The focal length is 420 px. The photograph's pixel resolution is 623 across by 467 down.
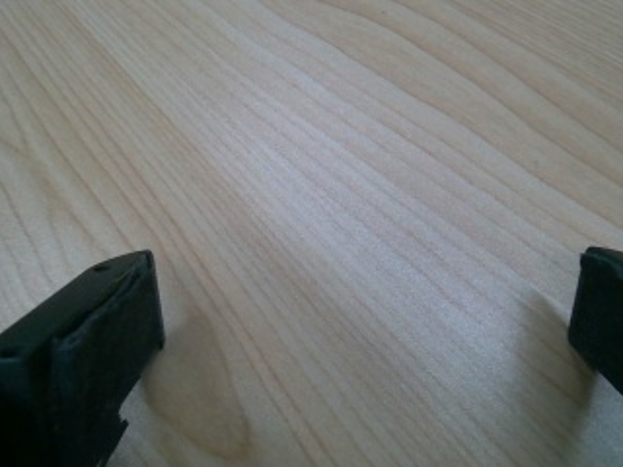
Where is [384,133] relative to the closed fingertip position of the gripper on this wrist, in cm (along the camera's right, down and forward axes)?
(0.8, -3.7, 0.8)

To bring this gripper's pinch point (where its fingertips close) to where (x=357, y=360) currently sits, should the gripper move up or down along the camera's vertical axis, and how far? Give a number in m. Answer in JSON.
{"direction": "down", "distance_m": 0.019}

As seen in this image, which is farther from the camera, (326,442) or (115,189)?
(115,189)

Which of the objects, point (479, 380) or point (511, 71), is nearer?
point (479, 380)

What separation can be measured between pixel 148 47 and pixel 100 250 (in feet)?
0.24

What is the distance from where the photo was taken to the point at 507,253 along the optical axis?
10.3 cm

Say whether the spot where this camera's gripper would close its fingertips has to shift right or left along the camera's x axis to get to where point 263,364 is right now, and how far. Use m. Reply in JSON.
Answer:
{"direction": "left", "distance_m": 0.023}

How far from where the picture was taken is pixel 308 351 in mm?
93

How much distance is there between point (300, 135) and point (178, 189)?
37 mm

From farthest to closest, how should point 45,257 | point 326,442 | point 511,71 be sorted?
point 511,71 > point 45,257 > point 326,442

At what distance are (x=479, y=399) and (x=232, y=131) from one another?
9.3 cm

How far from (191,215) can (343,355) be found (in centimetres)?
5.2

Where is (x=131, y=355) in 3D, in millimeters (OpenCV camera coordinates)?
(-30, 21, 72)

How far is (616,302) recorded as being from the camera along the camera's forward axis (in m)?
0.07

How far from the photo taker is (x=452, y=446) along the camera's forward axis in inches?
3.30

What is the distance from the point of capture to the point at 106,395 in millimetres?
65

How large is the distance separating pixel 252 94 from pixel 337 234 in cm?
5.3

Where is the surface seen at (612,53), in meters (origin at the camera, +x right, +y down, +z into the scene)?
(0.098, -0.059, 0.134)

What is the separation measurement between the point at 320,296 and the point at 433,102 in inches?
2.73

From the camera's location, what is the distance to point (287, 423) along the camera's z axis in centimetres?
8.7

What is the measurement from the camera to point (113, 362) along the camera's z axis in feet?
0.22

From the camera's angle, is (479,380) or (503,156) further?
(503,156)

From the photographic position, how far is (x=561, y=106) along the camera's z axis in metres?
0.12

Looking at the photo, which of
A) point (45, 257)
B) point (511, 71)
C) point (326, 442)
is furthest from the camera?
point (511, 71)

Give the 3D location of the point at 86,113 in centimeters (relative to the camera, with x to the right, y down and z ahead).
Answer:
(-6.6, -3.5, 12.6)

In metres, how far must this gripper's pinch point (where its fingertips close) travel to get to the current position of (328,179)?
0.02

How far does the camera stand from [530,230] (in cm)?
10.5
